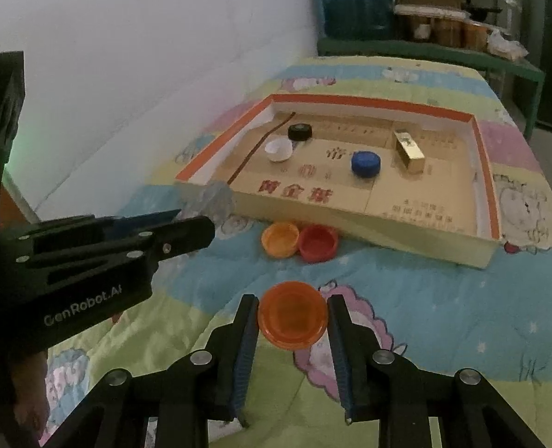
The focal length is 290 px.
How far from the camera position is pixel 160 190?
13.03 inches

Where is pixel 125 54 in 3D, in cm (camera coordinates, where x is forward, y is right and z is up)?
(27.9, -19.5, 21.3)

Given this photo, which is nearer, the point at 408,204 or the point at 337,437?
the point at 337,437

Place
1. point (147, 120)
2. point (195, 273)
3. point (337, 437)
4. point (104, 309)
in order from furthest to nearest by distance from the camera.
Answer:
1. point (147, 120)
2. point (195, 273)
3. point (337, 437)
4. point (104, 309)

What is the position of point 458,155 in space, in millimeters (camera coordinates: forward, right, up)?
(275, 209, 81)

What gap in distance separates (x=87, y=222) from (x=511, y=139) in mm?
484

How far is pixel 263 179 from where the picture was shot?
0.30 m

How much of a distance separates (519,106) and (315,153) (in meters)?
2.17

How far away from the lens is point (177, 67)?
1.202ft

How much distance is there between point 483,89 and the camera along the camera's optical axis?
1.417 feet

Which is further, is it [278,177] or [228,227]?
[278,177]

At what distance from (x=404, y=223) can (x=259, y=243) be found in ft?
0.38

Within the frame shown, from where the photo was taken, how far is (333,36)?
84.4cm

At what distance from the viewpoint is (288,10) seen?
0.62 metres

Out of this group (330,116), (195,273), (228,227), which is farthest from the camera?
(330,116)

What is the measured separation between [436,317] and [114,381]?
0.606ft

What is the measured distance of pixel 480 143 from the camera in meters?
0.25

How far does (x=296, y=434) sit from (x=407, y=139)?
0.948 feet

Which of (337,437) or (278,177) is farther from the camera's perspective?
(278,177)

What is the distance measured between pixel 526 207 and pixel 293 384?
0.897 feet

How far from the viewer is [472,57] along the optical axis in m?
0.63

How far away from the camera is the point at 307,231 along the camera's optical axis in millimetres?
226

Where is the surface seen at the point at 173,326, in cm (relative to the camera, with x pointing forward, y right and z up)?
(19.8, -7.9, -7.7)
